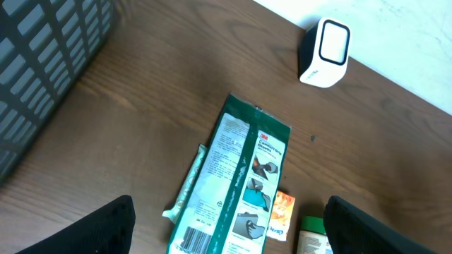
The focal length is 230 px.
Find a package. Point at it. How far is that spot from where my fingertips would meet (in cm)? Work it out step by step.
Where the fingertips would meet: at (225, 208), depth: about 9.5 cm
Package: at (222, 225), depth: about 32.6 cm
Ahead = object depth - fingertip depth = 32.6 - 9.5 = 23.1 cm
Right of the fingertips: about -0.7 cm
Down from the fingertips: about 10.6 cm
Total distance = sqrt(ahead^2 + right^2 + down^2) = sqrt(23.1^2 + (-0.7)^2 + 10.6^2) = 25.4 cm
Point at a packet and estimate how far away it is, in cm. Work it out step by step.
Pixel: (170, 214)
Edge pixels: (169, 218), (204, 146)
Size in the image = sqrt((204 - 169)^2 + (218 - 146)^2) = 80 px
Physical size: about 12.4 cm
Distance = focal length * physical size / size in the image = 230 * 12.4 / 80 = 35.6 cm
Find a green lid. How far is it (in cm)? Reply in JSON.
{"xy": [313, 222], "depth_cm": 38.1}
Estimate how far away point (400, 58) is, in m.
0.566
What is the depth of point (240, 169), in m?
0.370
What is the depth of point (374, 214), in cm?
49.0
